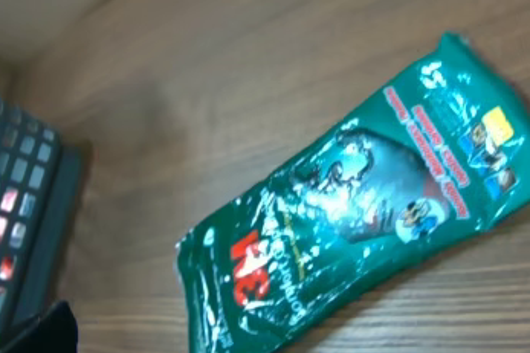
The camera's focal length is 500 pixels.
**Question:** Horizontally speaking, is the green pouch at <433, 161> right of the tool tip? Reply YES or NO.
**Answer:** YES

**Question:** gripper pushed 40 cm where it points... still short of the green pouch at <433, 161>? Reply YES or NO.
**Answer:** NO

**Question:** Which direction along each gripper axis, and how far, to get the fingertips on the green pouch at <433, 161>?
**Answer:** right by 7.4 cm, down by 6.6 cm and forward by 21.4 cm

